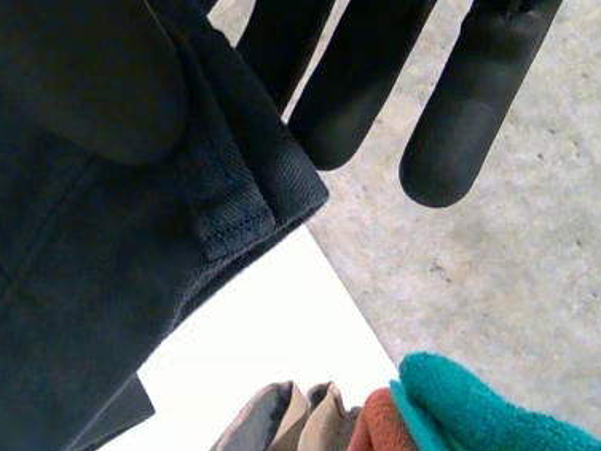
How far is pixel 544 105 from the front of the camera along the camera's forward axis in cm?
65.7

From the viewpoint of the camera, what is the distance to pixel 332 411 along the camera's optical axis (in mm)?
464

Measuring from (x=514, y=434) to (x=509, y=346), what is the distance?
0.432m

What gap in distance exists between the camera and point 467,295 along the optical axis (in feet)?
2.389

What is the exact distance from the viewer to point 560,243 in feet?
2.251

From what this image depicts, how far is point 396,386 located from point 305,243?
1.093ft

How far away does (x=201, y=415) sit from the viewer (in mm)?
421

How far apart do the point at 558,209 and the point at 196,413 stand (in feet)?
1.470

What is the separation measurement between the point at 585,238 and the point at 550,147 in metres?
0.102

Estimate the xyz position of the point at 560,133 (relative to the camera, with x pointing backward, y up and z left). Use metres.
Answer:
(-0.659, 0.095, -0.264)

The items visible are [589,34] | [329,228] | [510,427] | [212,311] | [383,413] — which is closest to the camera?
[510,427]

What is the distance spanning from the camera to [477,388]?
1.214 feet

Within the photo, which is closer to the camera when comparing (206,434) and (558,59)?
(206,434)

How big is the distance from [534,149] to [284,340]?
330 millimetres

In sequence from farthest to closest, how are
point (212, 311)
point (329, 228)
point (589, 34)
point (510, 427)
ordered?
point (329, 228)
point (589, 34)
point (212, 311)
point (510, 427)

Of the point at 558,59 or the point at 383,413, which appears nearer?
the point at 383,413

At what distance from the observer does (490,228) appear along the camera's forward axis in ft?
2.305

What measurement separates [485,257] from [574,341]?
12.8 centimetres

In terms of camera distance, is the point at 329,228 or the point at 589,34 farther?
the point at 329,228

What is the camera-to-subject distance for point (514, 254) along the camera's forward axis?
0.702m

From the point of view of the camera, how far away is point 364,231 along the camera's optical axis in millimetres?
744

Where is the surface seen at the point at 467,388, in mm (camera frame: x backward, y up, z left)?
(-372, -92, -94)

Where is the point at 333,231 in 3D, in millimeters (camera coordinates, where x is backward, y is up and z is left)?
(-755, -7, -38)
